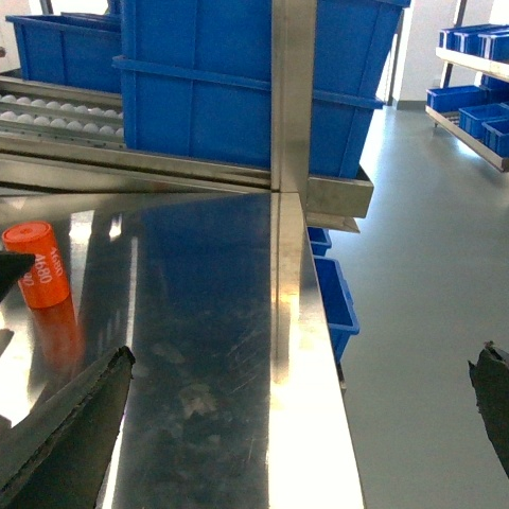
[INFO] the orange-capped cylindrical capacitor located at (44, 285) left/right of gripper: left
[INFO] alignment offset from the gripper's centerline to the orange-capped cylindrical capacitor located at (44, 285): 24.4 cm left; 17.5 cm down
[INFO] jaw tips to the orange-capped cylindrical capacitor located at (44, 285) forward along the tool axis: 29.5 cm
